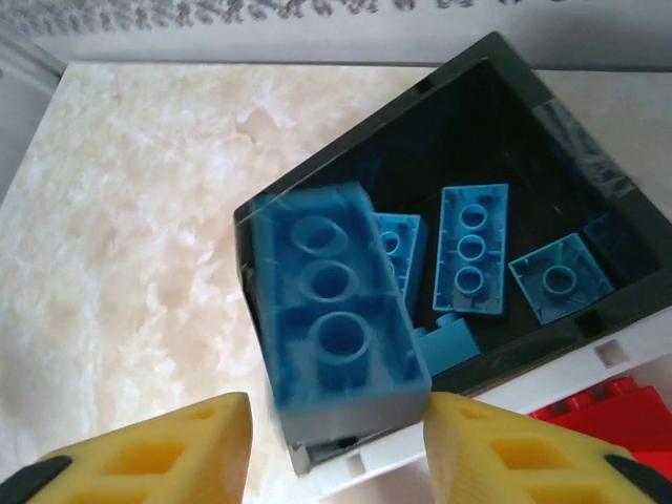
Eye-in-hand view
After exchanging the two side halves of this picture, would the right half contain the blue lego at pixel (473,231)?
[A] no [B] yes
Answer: A
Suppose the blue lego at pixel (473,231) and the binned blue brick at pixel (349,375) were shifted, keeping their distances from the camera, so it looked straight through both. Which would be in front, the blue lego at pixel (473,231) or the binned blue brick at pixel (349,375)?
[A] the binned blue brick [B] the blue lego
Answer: A
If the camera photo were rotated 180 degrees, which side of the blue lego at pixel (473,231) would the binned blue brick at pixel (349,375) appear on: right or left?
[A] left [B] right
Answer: B
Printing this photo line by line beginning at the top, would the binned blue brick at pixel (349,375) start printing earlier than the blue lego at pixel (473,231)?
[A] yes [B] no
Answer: B
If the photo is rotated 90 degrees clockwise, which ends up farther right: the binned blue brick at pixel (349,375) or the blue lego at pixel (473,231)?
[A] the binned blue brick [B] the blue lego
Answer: B
